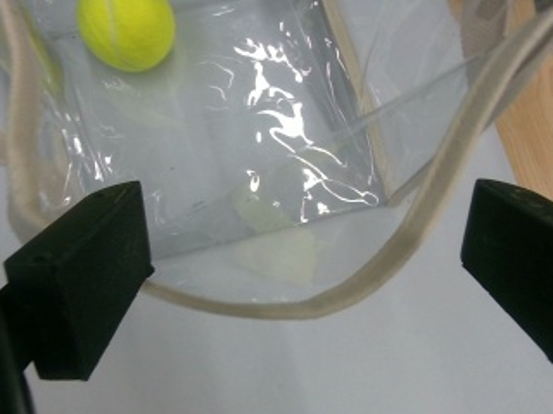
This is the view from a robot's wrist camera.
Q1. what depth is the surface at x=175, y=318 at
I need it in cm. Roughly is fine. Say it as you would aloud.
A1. twenty-nine centimetres

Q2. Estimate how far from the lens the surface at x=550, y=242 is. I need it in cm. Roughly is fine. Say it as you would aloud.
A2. seven centimetres

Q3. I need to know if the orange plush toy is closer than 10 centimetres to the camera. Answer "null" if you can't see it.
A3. null

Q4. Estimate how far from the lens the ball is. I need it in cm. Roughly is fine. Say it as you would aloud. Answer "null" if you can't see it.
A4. twenty-six centimetres

